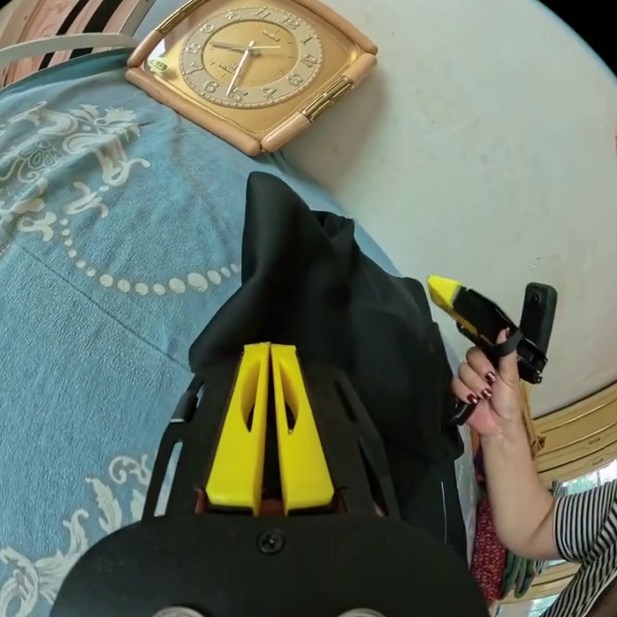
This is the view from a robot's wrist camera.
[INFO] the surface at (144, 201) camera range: 25.6 cm.
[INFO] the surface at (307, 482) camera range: 5.7 cm.
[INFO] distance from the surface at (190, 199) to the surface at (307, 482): 37.0 cm.
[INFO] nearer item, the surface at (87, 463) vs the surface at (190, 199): The surface at (87, 463).
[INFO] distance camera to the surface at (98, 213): 20.4 cm.
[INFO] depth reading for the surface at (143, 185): 26.6 cm.
